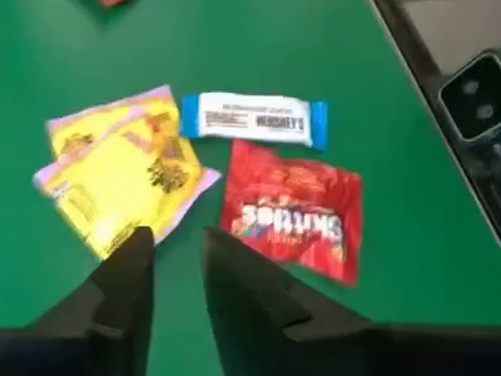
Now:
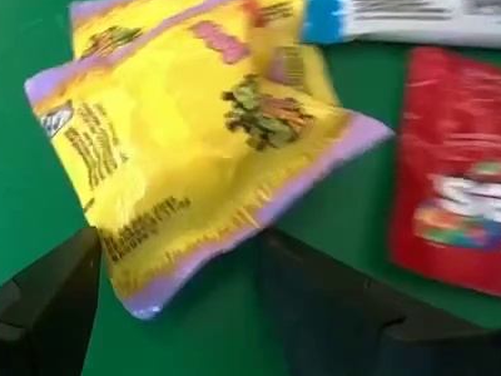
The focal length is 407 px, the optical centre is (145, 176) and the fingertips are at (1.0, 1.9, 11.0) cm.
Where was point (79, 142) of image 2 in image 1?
[77, 201]
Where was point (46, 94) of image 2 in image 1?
[50, 178]
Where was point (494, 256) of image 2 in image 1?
[262, 239]
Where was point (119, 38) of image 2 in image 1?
[80, 140]
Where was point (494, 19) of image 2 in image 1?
[265, 128]
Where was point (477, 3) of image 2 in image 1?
[259, 120]
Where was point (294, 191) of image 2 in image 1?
[185, 209]
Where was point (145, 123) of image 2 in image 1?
[109, 187]
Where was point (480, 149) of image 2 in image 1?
[259, 191]
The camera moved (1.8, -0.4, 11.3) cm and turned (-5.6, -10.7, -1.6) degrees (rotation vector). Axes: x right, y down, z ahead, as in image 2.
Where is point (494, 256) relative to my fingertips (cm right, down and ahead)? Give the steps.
Match in image 1: (262, 239)
Lens distortion: small
Without the rotation = (262, 239) rotated by (5.6, 10.7, 1.6) degrees = (347, 206)
Disparity in x = 347 - 494 = -147 px
Pixels from centre = 347 - 145 = 202 px
Depth = (focal length · move right - pixels from centre · move ahead) / disparity = (407 · 1.8 - 202 · 11.3) / (-147) = (732.6 - 2282.6) / (-147) = -1550 / (-147) = 10.5 cm
Right of the camera = (x - centre x) · depth / focal length = (494 - 145) · 10.5 / 407 = 9.0 cm
Down from the camera = (y - centre y) · depth / focal length = (256 - 176) · 10.5 / 407 = 2.1 cm
Offset = (right, down, depth) - fingertips = (9.0, 2.1, 10.5) - (1.0, 1.9, 11.0) = (8.0, 0.2, -0.5) cm
Between the fingers? no
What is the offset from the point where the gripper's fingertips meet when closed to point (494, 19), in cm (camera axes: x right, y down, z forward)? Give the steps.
Match in image 1: (265, 128)
Lens distortion: small
Without the rotation = (265, 128) rotated by (5.6, 10.7, 1.6) degrees = (359, 86)
Disparity in x = 359 - 494 = -135 px
Pixels from centre = 359 - 145 = 214 px
Depth = (focal length · move right - pixels from centre · move ahead) / disparity = (407 · 1.8 - 214 · 11.3) / (-135) = (732.6 - 2418.2) / (-135) = -1685.6 / (-135) = 12.5 cm
Right of the camera ≈ 10.9 cm
Down from the camera ≈ -4.9 cm
Offset = (right, down, depth) - fingertips = (10.9, -4.9, 12.5) - (1.0, 1.9, 11.0) = (9.9, -6.8, 1.5) cm
Between the fingers? no
